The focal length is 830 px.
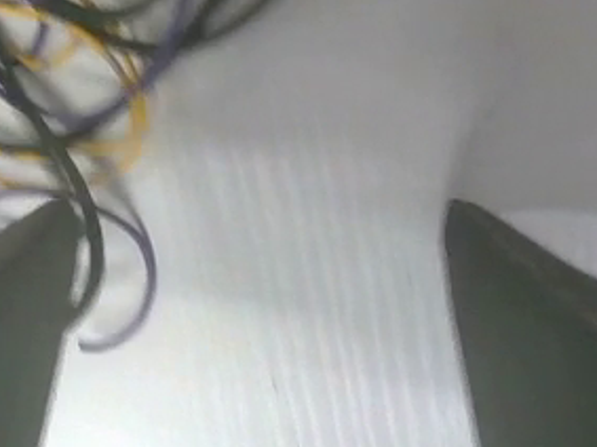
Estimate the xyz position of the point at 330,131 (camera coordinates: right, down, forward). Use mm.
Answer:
(7, -19, 166)

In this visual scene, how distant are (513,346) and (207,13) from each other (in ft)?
0.288

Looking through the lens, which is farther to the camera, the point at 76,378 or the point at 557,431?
the point at 76,378

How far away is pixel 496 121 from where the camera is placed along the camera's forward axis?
5.99 inches

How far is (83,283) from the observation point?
8.22 inches

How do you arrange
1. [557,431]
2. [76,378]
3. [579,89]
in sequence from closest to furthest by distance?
[557,431]
[579,89]
[76,378]

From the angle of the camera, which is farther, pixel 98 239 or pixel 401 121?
pixel 98 239

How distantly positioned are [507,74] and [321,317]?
7.0 cm

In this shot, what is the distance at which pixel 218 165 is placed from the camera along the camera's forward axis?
0.179 meters

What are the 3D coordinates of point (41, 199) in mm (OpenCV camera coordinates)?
(-64, -7, 203)

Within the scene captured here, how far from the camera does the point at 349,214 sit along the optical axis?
173 mm

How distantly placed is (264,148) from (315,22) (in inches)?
1.20

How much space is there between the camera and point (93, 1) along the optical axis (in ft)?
0.563

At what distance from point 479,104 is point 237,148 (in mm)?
52

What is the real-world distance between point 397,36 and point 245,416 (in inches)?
4.21

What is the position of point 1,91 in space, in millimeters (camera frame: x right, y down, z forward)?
(-69, -31, 188)

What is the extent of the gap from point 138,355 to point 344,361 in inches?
2.26

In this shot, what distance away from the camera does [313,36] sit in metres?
0.157

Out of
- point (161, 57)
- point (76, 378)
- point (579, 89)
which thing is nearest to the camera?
point (579, 89)

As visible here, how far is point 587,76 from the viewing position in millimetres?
143

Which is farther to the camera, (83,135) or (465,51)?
(83,135)

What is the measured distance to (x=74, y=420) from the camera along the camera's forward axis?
0.785ft

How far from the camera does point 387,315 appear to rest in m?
0.181
